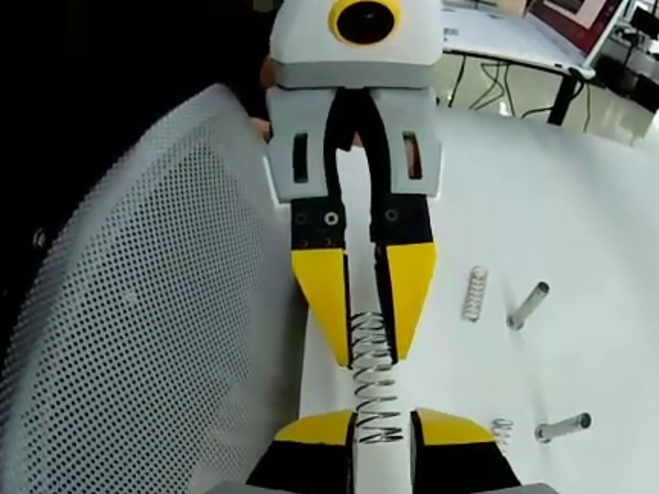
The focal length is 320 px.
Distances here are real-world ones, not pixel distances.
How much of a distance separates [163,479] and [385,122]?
0.229 m

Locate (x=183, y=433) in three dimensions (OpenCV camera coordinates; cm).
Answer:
(-9.6, 11.3, 16.3)

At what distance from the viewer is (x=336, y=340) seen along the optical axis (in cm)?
12.2

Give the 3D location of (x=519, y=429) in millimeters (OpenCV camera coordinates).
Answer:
(141, 139, 186)

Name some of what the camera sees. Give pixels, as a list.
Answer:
- spring (374, 377)

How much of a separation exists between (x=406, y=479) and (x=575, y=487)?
0.472 feet

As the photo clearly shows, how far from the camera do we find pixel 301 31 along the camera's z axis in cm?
10.8

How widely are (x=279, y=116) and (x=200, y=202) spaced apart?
0.344ft

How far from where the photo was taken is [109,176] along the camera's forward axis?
0.152 m

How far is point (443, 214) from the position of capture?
1.098ft

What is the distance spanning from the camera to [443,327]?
0.250 m

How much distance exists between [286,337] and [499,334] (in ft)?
0.601

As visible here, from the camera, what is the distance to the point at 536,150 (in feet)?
1.379

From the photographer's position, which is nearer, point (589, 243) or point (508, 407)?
point (508, 407)

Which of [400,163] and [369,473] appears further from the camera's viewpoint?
[369,473]

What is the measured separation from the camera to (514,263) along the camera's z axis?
0.937 feet

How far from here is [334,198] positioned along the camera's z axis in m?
0.130

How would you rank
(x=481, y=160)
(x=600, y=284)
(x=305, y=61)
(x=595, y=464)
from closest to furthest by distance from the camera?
(x=305, y=61)
(x=595, y=464)
(x=600, y=284)
(x=481, y=160)
